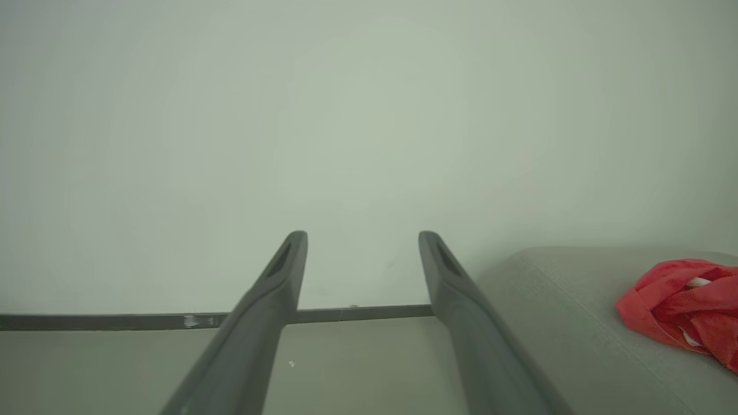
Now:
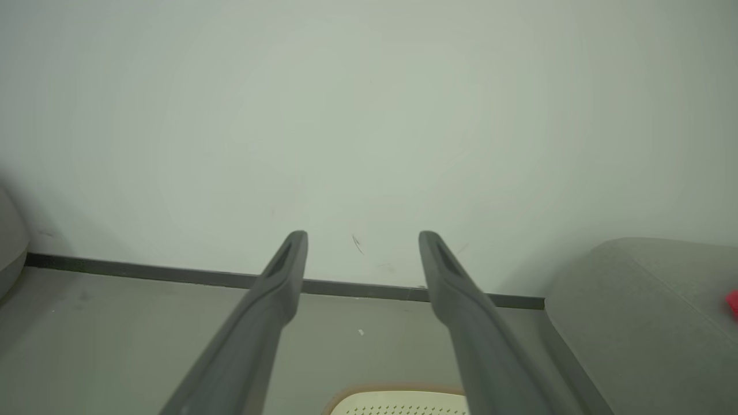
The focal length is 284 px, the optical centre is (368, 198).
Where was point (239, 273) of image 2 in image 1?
[147, 314]
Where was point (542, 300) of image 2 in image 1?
hidden
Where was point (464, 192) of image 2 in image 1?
[389, 212]
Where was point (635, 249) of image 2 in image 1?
[541, 260]
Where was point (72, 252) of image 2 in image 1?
out of view
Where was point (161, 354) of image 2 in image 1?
out of view
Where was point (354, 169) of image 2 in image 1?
[274, 195]
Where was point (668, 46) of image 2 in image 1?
[565, 76]
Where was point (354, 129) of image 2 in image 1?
[270, 154]
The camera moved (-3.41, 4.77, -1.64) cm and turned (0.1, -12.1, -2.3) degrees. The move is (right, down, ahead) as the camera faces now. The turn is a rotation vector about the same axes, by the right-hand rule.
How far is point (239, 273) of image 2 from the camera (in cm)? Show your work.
Match in image 1: (147, 314)
Lens distortion: too large to triangulate
Depth by eye ≈ 69.1 cm
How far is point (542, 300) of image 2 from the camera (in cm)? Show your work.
Match in image 1: hidden, so can't triangulate
Depth by eye ≈ 76.0 cm
